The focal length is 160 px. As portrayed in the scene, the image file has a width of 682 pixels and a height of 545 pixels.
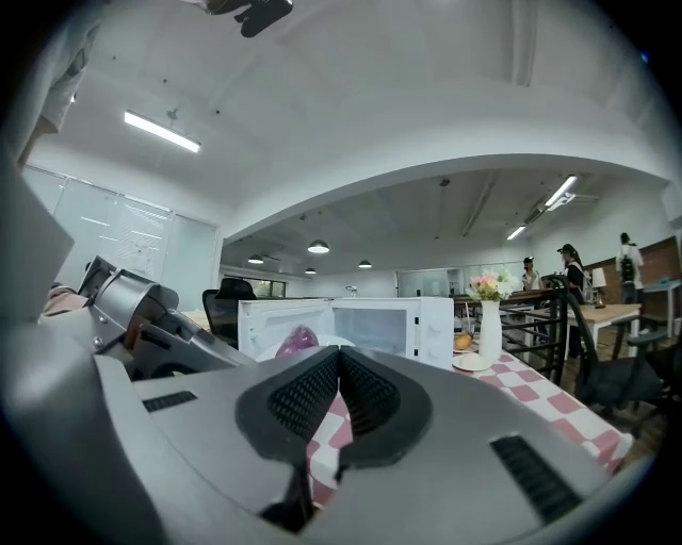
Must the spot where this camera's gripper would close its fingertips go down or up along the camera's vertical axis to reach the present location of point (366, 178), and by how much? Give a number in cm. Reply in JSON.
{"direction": "up", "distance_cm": 96.1}

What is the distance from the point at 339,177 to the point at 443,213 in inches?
119.08

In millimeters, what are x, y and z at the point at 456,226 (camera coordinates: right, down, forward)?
(3130, -1209, 3816)

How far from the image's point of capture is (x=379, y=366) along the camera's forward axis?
0.253ft

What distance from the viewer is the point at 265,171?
2.421 metres

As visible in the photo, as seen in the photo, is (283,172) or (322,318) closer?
(322,318)

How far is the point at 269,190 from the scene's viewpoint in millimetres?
2337

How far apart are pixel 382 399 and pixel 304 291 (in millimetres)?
5510

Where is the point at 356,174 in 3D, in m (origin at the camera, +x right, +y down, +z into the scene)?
(0.143, -1.004, 1.532)

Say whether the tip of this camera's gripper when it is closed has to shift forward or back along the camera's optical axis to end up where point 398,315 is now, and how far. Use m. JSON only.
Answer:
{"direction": "forward", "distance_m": 0.442}

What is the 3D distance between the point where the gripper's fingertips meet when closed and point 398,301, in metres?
0.442

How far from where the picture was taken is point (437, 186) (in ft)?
8.539

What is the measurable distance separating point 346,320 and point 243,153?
3064 millimetres

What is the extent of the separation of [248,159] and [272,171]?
482 millimetres

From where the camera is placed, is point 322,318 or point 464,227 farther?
point 464,227

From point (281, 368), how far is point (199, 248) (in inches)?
141.94

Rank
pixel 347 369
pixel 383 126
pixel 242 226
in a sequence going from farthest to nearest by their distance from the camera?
1. pixel 242 226
2. pixel 383 126
3. pixel 347 369

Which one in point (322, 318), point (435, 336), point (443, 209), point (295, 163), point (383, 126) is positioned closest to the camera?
point (435, 336)

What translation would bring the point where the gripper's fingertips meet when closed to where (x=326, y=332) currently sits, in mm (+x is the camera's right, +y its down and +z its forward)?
(-53, 182, 472)

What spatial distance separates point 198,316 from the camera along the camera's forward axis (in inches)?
48.38

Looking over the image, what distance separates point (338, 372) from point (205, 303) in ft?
4.381

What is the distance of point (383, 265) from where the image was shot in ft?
16.707

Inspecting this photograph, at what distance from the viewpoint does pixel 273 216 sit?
2.168m

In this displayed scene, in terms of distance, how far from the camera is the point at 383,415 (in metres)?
0.061

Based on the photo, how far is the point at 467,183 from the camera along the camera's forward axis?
2337mm

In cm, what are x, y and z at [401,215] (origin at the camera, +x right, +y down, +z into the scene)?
(142.9, -133.6, 370.1)

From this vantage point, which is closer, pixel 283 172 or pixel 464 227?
pixel 283 172
